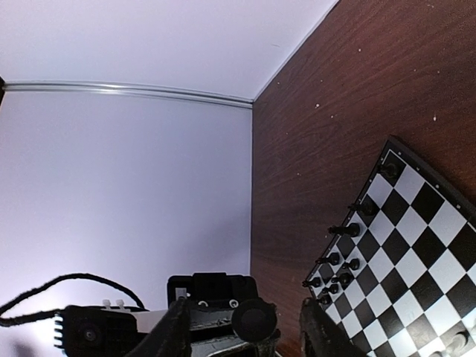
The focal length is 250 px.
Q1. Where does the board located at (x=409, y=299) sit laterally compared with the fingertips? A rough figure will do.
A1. 7 inches to the right.

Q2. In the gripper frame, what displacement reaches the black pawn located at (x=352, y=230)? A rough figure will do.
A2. In gripper coordinates, the offset from the fingertips to the black pawn located at (x=352, y=230) is 6 inches to the right, 4 inches down and 7 inches forward.

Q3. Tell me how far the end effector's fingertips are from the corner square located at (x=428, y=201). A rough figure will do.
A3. About 9 inches from the corner square located at (x=428, y=201).

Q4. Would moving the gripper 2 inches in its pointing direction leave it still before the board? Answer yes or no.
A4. Yes.

